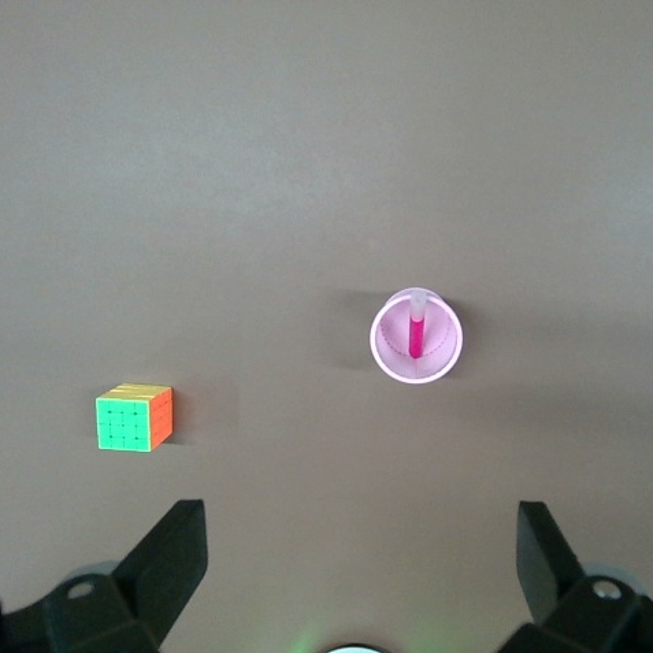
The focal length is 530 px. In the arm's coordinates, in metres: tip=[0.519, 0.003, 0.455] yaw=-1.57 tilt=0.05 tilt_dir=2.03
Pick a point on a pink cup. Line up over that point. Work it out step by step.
Pink cup: pixel (393, 359)
Spot straight below the gripper: (403, 345)
Offset right in the image ≈ -0.010 m
Offset up in the image ≈ -0.010 m
Image right, in the arm's axes = (cos(yaw), sin(yaw)) = (cos(-1.57), sin(-1.57)) = (0.001, -1.000)
Image up, in the arm's axes = (-sin(yaw), cos(yaw)) = (1.000, 0.001)
Move = offset right × image right + offset up × image up = -0.010 × (0.001, -1.000) + (-0.010) × (1.000, 0.001) = (-0.010, 0.010) m
Goal = tip + move = (0.519, 0.003) + (-0.010, 0.010) = (0.509, 0.013) m
Distance to move = √((-0.010)² + 0.010²) = 0.014 m
Lined up before moving (within 0.02 m)? 0.014 < 0.02, so yes
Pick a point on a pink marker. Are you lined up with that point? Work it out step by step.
Pink marker: pixel (416, 300)
Spot straight below the gripper: (403, 345)
Offset right in the image ≈ 0.017 m
Offset up in the image ≈ 0.056 m
Image right, in the arm's axes = (cos(yaw), sin(yaw)) = (cos(-1.57), sin(-1.57)) = (0.001, -1.000)
Image up, in the arm's axes = (-sin(yaw), cos(yaw)) = (1.000, 0.001)
Move = offset right × image right + offset up × image up = 0.017 × (0.001, -1.000) + 0.056 × (1.000, 0.001) = (0.056, -0.017) m
Goal = tip + move = (0.519, 0.003) + (0.056, -0.017) = (0.575, -0.014) m
Distance to move = √(0.056² + (-0.017)²) = 0.059 m
Lined up (within 0.02 m)? 0.059 ≥ 0.02, so no
